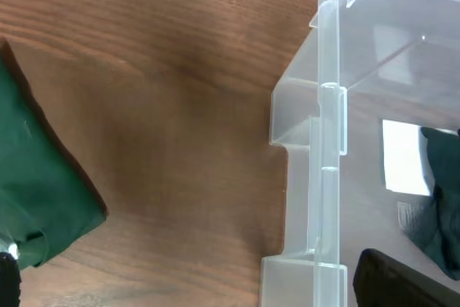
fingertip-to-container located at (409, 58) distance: 30.3 cm
